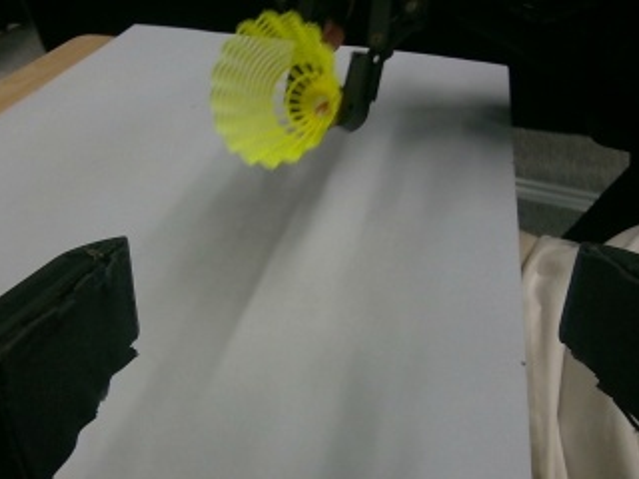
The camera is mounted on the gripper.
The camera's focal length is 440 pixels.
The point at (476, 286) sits 29.0 cm from the camera.
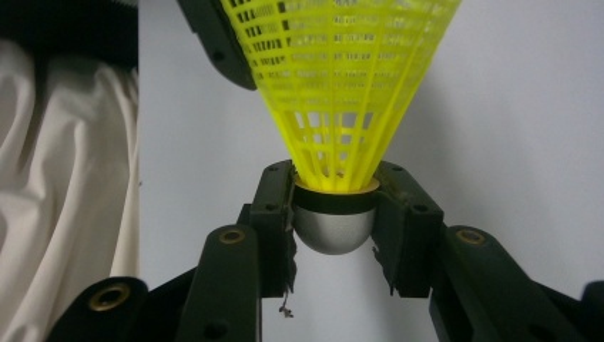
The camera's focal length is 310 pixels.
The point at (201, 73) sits 24.1 cm from the camera.
